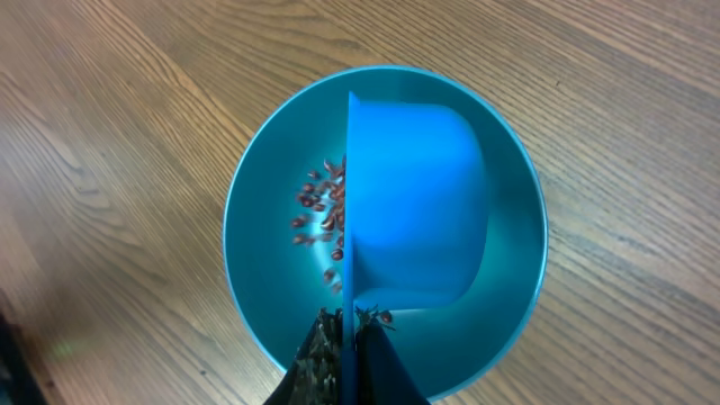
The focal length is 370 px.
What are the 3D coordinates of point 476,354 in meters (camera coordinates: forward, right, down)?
(0.167, 0.055, 0.071)

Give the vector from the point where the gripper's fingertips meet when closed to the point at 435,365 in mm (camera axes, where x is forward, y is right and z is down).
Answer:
(90, 40, 49)

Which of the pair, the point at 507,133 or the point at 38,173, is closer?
the point at 507,133

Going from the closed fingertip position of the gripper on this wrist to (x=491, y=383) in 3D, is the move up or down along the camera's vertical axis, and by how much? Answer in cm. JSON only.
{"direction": "down", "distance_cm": 8.9}

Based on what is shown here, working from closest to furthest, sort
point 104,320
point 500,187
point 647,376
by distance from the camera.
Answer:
point 500,187, point 647,376, point 104,320

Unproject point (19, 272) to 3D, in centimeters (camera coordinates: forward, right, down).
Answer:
(42.9, -40.0, 8.6)

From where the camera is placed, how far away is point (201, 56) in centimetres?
36.7

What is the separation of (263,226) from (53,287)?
0.341 m

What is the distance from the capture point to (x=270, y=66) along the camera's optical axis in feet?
1.104

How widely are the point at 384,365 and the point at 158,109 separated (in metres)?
0.399

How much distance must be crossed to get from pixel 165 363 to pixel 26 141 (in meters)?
0.344

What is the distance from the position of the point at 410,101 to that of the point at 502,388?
198 millimetres

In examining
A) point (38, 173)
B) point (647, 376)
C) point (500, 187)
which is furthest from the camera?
point (38, 173)

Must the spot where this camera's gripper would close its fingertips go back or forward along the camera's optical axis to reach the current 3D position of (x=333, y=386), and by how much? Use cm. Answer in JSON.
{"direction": "back", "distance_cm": 3.5}

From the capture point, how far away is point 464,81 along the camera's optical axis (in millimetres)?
275

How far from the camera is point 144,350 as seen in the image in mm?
351

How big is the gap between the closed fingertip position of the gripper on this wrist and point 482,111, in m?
0.122

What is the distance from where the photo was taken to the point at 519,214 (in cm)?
17.8

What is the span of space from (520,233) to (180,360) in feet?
1.044

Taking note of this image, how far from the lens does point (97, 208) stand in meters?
0.394

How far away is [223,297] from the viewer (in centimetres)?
32.6

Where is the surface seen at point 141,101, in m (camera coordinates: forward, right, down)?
(0.389, -0.231, -0.106)

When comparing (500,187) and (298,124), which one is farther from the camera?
(298,124)

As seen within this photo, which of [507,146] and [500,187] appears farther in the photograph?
[500,187]

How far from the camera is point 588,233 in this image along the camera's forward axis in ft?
0.776

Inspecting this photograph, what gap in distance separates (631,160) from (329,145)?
0.196 m

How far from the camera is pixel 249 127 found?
1.105 feet
